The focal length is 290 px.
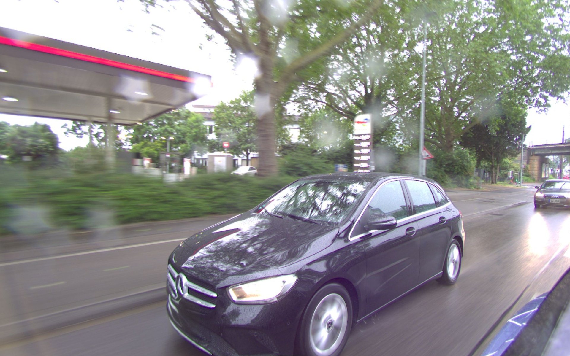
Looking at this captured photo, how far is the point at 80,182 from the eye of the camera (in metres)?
6.84

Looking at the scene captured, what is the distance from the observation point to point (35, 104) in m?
19.3

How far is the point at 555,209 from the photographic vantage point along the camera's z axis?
13.8 m

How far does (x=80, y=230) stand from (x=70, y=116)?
73.6 ft

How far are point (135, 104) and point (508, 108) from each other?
3488 cm

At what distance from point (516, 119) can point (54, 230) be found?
45055mm

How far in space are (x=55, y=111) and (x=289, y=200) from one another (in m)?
24.6

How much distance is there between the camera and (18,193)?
20.2ft

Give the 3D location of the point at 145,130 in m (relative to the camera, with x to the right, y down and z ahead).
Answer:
(-19.58, -6.08, 42.34)

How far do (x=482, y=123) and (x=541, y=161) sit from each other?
27.9m

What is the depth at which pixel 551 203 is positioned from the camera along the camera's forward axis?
14228 millimetres

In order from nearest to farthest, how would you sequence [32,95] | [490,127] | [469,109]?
[32,95]
[469,109]
[490,127]

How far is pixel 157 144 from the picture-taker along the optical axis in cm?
4198

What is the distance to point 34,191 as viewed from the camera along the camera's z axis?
20.7 feet

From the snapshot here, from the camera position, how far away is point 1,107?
19788 mm

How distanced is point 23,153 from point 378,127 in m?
36.7

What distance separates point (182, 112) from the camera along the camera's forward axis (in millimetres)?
46116

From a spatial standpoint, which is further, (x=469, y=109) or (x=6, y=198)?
(x=469, y=109)

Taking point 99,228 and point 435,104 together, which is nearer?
point 99,228

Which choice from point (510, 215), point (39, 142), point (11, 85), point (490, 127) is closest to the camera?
point (510, 215)

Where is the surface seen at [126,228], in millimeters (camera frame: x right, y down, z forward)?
(-3504, 1176, 6696)

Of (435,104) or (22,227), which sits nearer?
(22,227)

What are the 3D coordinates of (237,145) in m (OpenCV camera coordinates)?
(-6.57, -4.18, 44.37)
